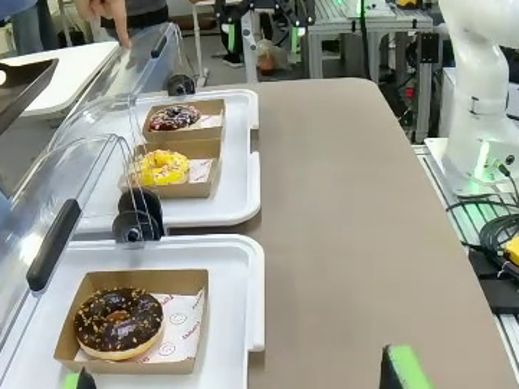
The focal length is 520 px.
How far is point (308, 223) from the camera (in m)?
0.67
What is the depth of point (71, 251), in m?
0.64
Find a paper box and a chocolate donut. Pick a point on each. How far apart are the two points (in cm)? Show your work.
Paper box: pixel (171, 355), depth ≈ 50.2 cm
Chocolate donut: pixel (117, 325), depth ≈ 51.5 cm
Gap in the image plane ≈ 6.2 cm
Depth gap = 51.5 - 50.2 = 1.3 cm
Total distance = √(gap in the image plane² + depth gap²) = √(6.2² + 1.3²) = 6.3 cm
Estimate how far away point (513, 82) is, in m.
2.04
